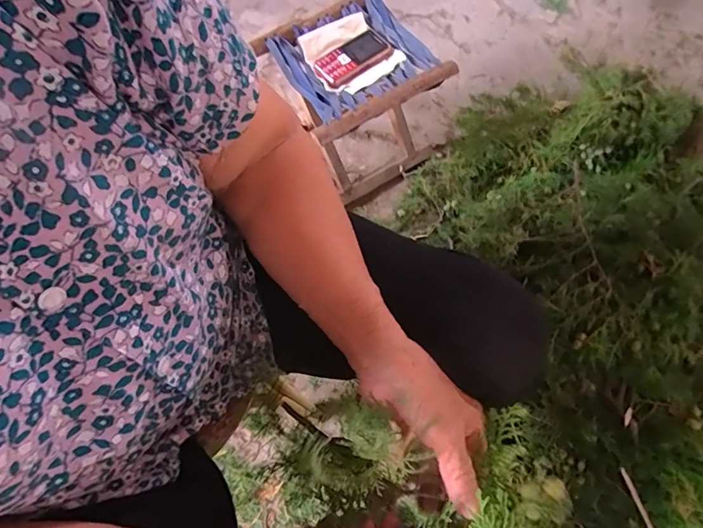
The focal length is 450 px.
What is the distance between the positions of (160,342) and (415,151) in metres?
0.706

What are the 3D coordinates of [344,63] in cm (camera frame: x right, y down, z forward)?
(-1.1, -31.1, 69.1)

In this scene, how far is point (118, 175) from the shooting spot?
227 millimetres

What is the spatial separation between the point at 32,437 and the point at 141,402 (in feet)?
0.197

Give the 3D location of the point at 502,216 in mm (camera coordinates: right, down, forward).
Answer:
(246, -78, 724)

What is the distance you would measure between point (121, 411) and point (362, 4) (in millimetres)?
709

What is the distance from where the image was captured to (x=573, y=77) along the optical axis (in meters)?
0.947

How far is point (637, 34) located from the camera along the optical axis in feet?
3.371

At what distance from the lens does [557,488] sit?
30.9 cm

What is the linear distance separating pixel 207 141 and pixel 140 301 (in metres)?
0.106

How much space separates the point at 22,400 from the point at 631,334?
24.52 inches

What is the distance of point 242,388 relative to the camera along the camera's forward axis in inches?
17.22

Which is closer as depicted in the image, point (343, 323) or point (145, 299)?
point (145, 299)

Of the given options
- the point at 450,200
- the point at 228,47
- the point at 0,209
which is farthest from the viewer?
the point at 450,200

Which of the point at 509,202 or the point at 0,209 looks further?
the point at 509,202

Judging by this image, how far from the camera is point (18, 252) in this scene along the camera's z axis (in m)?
0.208

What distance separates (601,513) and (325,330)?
1.579 ft

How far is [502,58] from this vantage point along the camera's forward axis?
100.2 cm

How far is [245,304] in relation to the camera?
0.376 metres

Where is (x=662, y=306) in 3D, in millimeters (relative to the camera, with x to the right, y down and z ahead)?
(403, 56, 580)

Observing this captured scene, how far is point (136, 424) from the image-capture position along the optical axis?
0.275 metres

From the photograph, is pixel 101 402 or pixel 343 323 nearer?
pixel 101 402

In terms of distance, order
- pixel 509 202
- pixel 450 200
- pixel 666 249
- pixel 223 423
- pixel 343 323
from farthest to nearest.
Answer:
pixel 450 200, pixel 509 202, pixel 666 249, pixel 223 423, pixel 343 323
